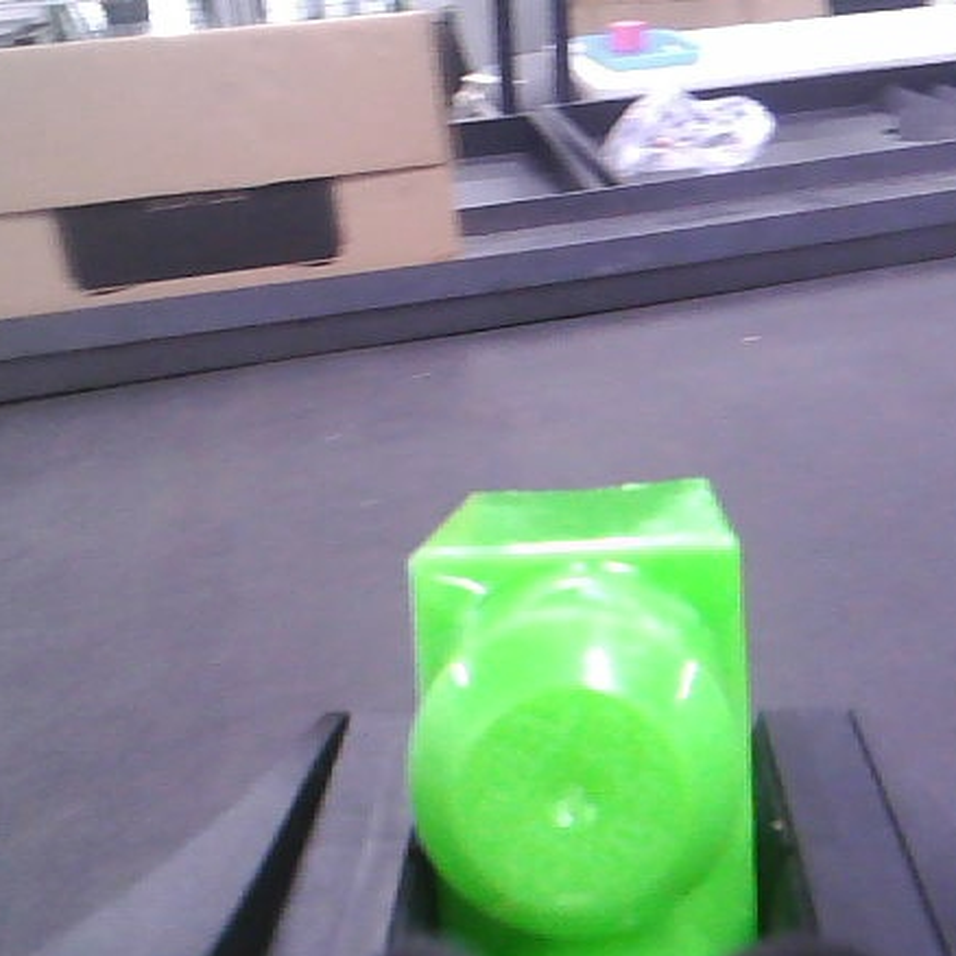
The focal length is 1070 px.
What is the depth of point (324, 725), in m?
0.117
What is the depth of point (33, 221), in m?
0.955
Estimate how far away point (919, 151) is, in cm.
134.3
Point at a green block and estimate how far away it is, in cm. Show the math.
Pixel: (577, 658)
Edge pixels: (408, 771), (751, 761)
Size in pixels = √((751 − 408)² + (771 − 761)²) = 343 px
Physical size ≈ 3.1 cm
Distance = focal length × physical size ÷ size in pixels = 1070 × 3.1 ÷ 343 = 9.7 cm
